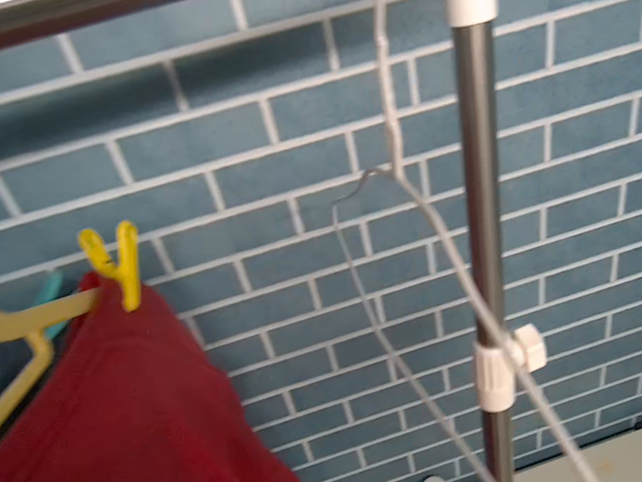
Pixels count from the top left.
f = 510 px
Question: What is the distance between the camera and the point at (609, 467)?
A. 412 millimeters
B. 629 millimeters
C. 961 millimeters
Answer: B

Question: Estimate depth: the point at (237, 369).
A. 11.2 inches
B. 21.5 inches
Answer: B

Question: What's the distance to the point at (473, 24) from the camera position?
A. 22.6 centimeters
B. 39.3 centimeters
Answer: A

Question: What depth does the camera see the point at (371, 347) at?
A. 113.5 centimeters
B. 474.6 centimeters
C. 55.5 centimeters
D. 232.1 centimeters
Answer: C

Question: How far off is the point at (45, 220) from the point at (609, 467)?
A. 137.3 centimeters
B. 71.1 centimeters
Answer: B

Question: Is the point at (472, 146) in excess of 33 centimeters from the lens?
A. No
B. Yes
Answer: A

